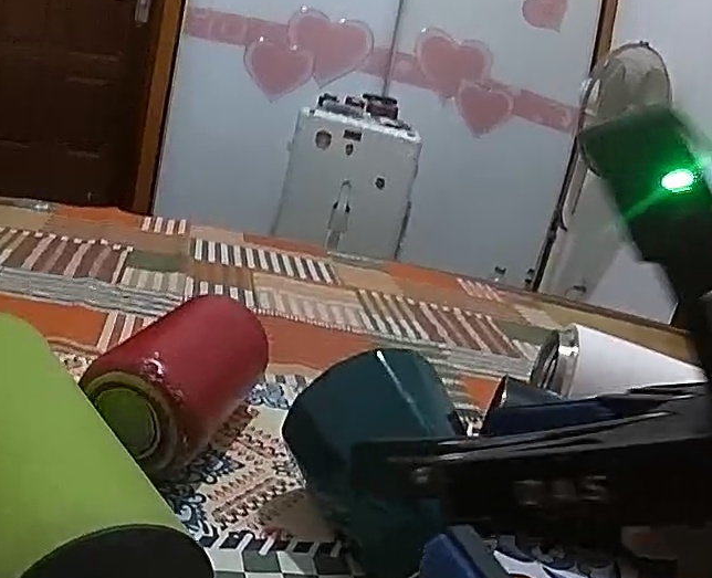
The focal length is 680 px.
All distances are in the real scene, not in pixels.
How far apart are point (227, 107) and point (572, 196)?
1149mm

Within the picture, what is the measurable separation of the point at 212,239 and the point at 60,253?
0.36 metres

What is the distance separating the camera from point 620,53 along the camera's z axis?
1.82 m

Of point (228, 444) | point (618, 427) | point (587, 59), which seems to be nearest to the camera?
point (618, 427)

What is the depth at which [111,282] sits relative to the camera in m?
0.99

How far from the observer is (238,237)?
1.41 metres

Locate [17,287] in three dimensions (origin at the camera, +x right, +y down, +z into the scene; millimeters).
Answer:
(-478, -6, 880)

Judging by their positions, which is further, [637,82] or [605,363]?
[637,82]

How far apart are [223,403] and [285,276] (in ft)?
3.08

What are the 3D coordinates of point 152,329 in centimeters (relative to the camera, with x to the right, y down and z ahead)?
(-9.2, 1.8, 29.7)

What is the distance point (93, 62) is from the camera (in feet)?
8.22

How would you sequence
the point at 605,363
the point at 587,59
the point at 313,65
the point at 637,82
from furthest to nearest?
the point at 587,59
the point at 313,65
the point at 637,82
the point at 605,363

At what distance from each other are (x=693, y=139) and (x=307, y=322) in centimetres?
91.2

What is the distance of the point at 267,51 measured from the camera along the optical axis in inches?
83.40

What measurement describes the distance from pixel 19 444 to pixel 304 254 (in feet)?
4.04

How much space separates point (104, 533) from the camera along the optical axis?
0.15 meters

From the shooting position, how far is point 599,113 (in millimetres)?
1830

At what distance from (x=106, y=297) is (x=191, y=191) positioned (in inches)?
52.60

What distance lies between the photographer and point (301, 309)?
108.4cm

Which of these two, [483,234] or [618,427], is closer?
[618,427]

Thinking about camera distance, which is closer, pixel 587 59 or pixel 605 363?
pixel 605 363

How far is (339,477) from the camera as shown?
253 millimetres

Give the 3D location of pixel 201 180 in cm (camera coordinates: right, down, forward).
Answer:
(-50.2, -36.4, 220.3)
